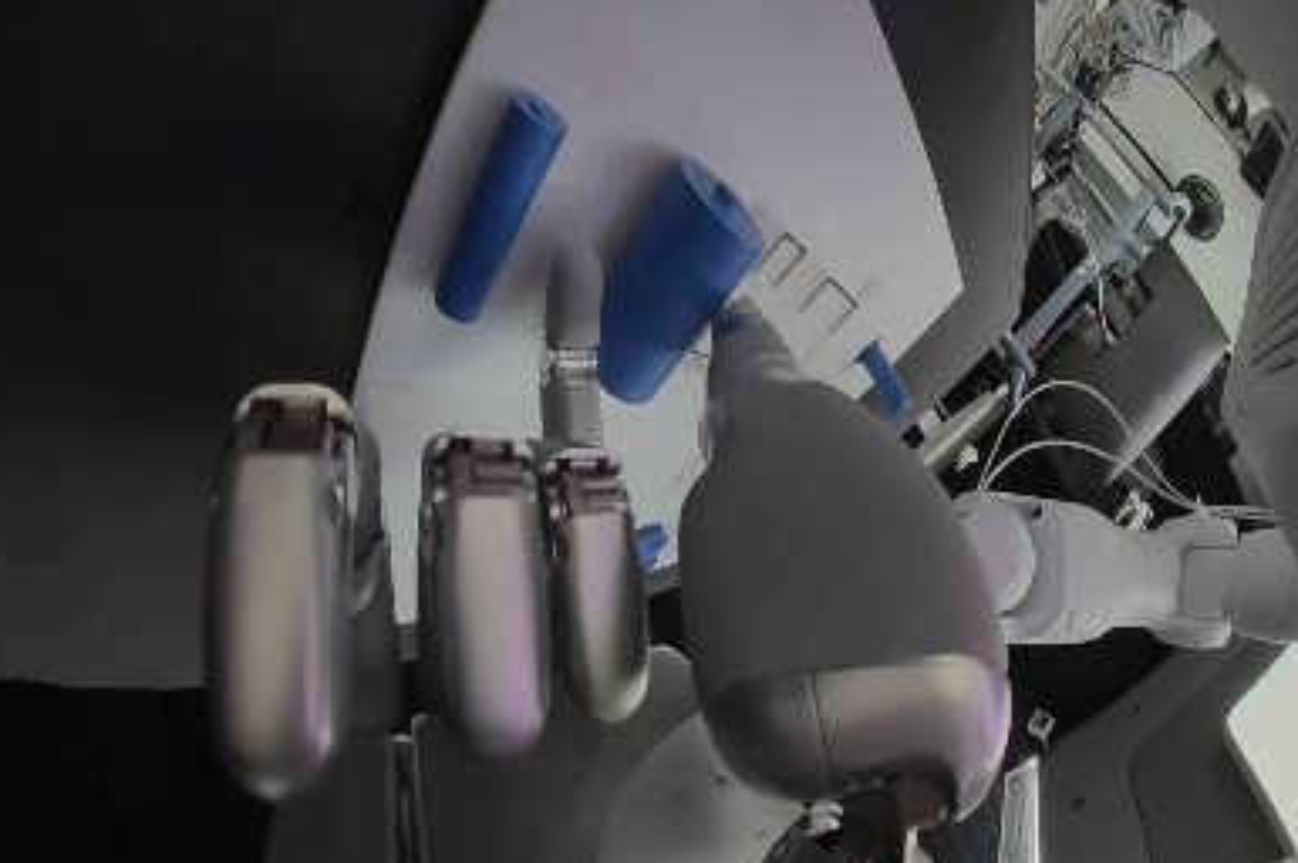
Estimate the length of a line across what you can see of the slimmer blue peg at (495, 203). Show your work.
Physical size ≈ 5.4 cm
Opposite edges: (443, 315), (544, 102)
Apparent size = √((544 - 443)² + (315 - 102)²) = 236 px
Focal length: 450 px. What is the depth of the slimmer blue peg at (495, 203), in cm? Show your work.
Distance from the camera = focal length · physical size / apparent size = 450 · 5.4 / 236 = 10.3 cm
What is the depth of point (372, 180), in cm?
9.6
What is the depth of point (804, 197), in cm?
16.5
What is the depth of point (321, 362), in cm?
12.3
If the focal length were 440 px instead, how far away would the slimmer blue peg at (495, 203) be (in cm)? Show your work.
Distance from the camera = focal length · physical size / apparent size = 440 · 5.4 / 236 = 10.1 cm
